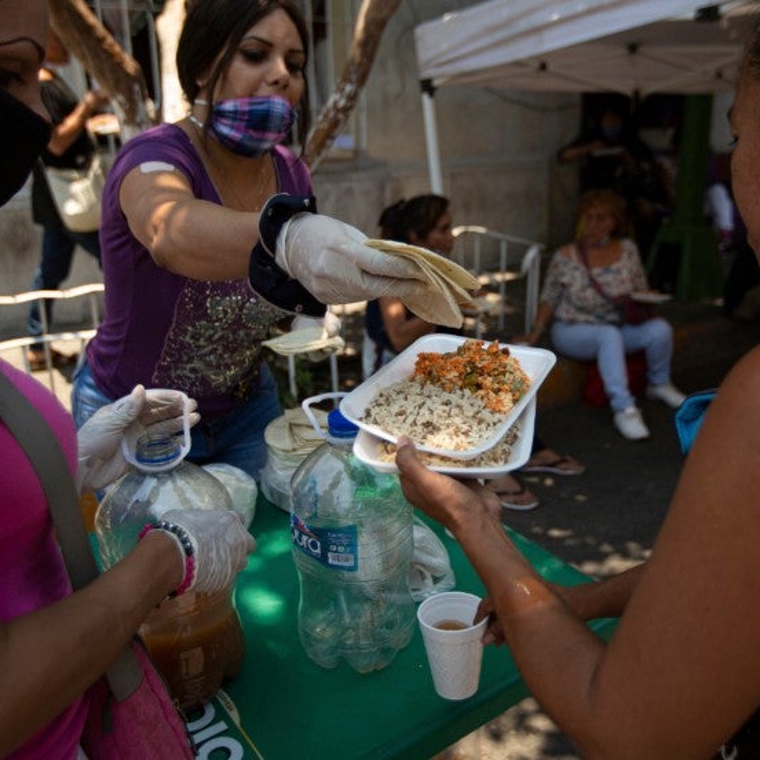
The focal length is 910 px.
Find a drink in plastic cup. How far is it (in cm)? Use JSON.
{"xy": [452, 642], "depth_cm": 84.8}
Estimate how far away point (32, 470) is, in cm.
65.0
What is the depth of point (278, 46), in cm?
120.0
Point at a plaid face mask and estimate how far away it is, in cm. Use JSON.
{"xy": [249, 123], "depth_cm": 114.3}
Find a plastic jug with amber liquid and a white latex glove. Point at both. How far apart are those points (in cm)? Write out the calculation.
Plastic jug with amber liquid: at (189, 616), depth ~ 86.5 cm
White latex glove: at (342, 262), depth ~ 86.0 cm
Gap in the image plane ~ 36.7 cm
Depth gap = 86.5 - 86.0 = 0.5 cm
Distance = sqrt(gap in the image plane**2 + depth gap**2) = sqrt(36.7**2 + 0.5**2) = 36.7 cm
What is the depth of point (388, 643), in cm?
95.1
